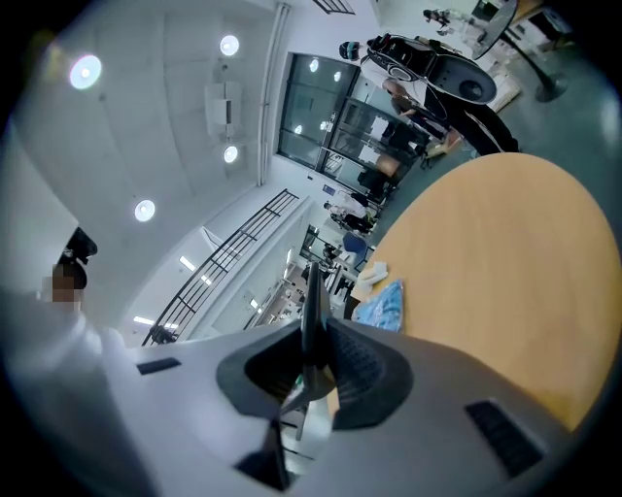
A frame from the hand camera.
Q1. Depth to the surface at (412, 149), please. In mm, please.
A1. around 2223 mm

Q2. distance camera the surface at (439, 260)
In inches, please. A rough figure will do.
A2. around 14 in

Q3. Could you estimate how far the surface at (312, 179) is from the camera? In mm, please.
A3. around 4844 mm

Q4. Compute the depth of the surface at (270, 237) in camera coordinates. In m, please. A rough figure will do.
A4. around 4.25 m

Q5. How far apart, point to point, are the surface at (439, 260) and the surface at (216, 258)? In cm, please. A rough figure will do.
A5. around 474 cm

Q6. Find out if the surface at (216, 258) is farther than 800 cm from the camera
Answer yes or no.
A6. no

